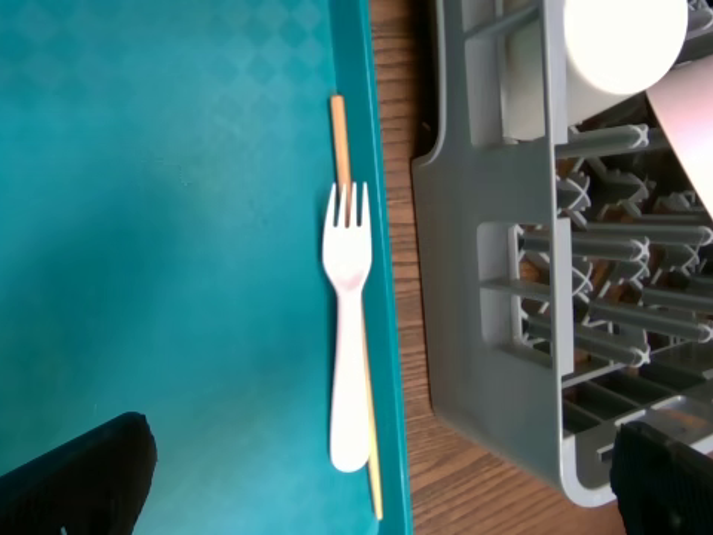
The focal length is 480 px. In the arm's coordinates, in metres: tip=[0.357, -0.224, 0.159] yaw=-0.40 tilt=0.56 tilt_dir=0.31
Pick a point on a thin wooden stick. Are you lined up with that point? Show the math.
Thin wooden stick: pixel (339, 113)
Where the gripper would land: (244, 306)
Offset right in the image ≈ 0.048 m
Offset up in the image ≈ 0.097 m
Image right, in the arm's axes = (cos(yaw), sin(yaw)) = (cos(-0.40), sin(-0.40)) = (0.921, -0.389)
Image up, in the arm's axes = (-sin(yaw), cos(yaw)) = (0.389, 0.921)
Move = offset right × image right + offset up × image up = 0.048 × (0.921, -0.389) + 0.097 × (0.389, 0.921) = (0.082, 0.071) m
Target = tip + move = (0.357, -0.224) + (0.082, 0.071) = (0.439, -0.153) m
Length of the move = √(0.082² + 0.071²) = 0.108 m
Lined up (within 0.02 m)? 0.108 ≥ 0.02, so no
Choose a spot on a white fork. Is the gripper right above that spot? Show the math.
White fork: pixel (348, 245)
Where the gripper would land: (244, 306)
Offset right in the image ≈ 0.050 m
Offset up in the image ≈ 0.030 m
Image right, in the arm's axes = (cos(yaw), sin(yaw)) = (cos(-0.40), sin(-0.40)) = (0.921, -0.389)
Image up, in the arm's axes = (-sin(yaw), cos(yaw)) = (0.389, 0.921)
Move = offset right × image right + offset up × image up = 0.050 × (0.921, -0.389) + 0.030 × (0.389, 0.921) = (0.058, 0.008) m
Target = tip + move = (0.357, -0.224) + (0.058, 0.008) = (0.415, -0.216) m
Length of the move = √(0.058² + 0.008²) = 0.059 m
Lined up (within 0.02 m)? 0.059 ≥ 0.02, so no
